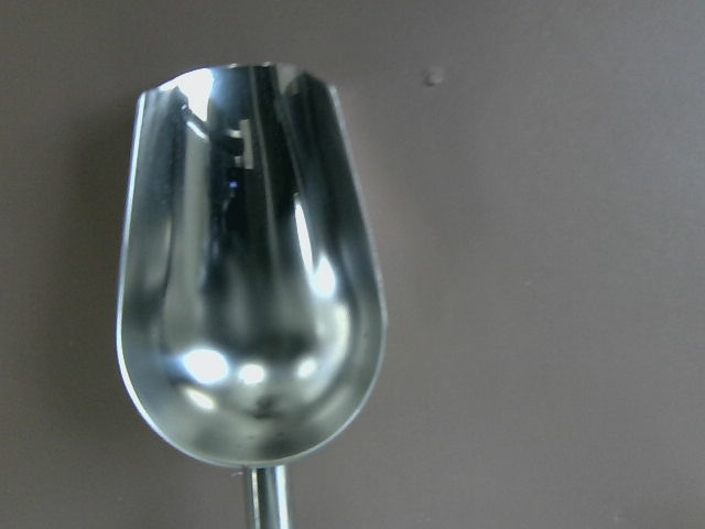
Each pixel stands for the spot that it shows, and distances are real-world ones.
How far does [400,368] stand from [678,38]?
0.18 meters

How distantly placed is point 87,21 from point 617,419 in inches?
11.17

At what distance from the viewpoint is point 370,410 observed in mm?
236

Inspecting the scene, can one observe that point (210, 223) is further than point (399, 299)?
No

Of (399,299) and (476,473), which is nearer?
(399,299)

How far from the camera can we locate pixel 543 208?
216 millimetres

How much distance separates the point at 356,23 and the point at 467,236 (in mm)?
96

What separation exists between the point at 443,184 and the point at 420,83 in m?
0.04

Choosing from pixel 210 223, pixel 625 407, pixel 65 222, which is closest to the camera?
pixel 210 223

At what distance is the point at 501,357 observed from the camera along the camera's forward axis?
232mm

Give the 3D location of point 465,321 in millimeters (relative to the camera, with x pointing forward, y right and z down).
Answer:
(227, 50, 26)

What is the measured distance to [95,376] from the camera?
227mm

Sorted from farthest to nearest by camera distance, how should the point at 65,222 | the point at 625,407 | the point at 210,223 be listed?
the point at 625,407
the point at 65,222
the point at 210,223

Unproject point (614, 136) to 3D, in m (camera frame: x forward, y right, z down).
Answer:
(0.209, 0.107, -0.052)

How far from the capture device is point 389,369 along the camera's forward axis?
23.1 centimetres

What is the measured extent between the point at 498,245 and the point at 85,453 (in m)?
0.21

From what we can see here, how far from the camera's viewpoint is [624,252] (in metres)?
0.22

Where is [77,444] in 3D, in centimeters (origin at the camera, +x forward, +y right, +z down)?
(23.5, -12.7, 8.4)

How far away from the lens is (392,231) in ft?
0.71

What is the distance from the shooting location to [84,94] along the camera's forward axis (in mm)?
197

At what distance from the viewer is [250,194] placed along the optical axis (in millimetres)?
185

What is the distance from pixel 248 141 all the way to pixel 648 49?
161 millimetres

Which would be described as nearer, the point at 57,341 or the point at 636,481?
the point at 57,341
